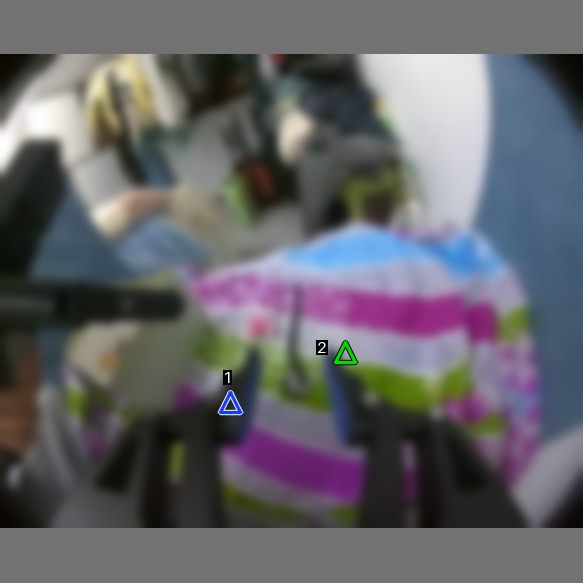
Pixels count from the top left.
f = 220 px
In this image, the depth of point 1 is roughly 8 cm.
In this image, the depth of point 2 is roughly 25 cm.
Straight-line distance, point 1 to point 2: 20 cm.
